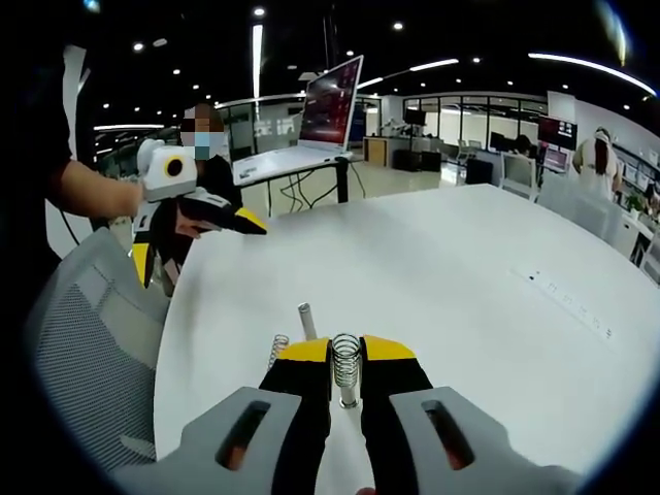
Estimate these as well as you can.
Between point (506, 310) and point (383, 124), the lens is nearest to point (506, 310).
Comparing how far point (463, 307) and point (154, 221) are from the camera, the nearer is point (154, 221).
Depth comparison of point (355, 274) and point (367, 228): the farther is point (367, 228).
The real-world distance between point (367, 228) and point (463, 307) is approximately 275 millimetres.
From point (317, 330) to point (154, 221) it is 242 millimetres.
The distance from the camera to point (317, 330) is 241 millimetres.
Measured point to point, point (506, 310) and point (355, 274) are 239 millimetres apart.
